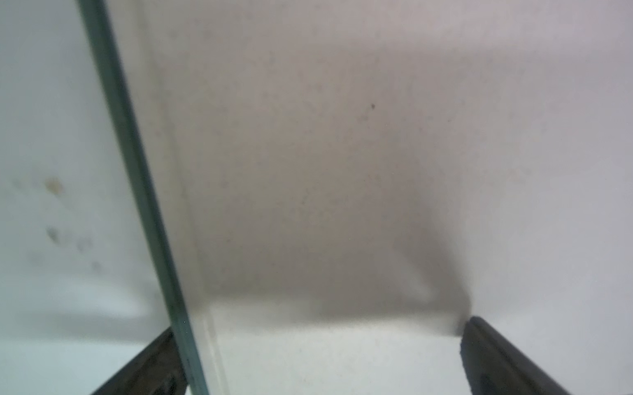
Input: Camera distance of the point at (26,187)?
Output: About 7.2 centimeters.
Input: Judging from the image, how far is the point at (550,139) from the point at (599,231)?
Output: approx 3.7 centimeters
Input: Give me the depth of the point at (599,231).
Output: Somewhere near 8.0 centimeters.
Input: Does the point at (632,90) appear closer to the camera than the point at (222,380) in this picture? (Y/N)
Output: Y.
